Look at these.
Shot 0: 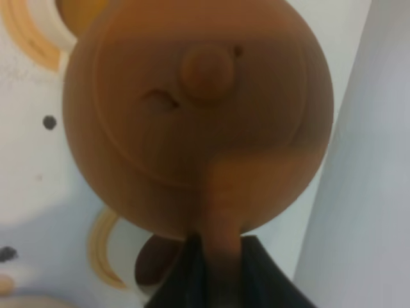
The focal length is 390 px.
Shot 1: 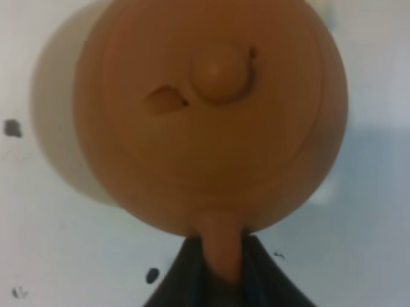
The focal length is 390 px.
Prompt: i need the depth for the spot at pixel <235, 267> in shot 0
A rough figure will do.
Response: roughly 10 centimetres

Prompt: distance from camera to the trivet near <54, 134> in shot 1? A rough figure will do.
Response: roughly 20 centimetres

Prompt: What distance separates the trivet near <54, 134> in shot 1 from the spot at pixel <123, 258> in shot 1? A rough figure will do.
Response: roughly 8 centimetres

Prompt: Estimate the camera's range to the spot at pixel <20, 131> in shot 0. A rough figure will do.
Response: roughly 21 centimetres

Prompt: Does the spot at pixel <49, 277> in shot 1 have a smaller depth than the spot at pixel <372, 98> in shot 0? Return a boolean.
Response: true

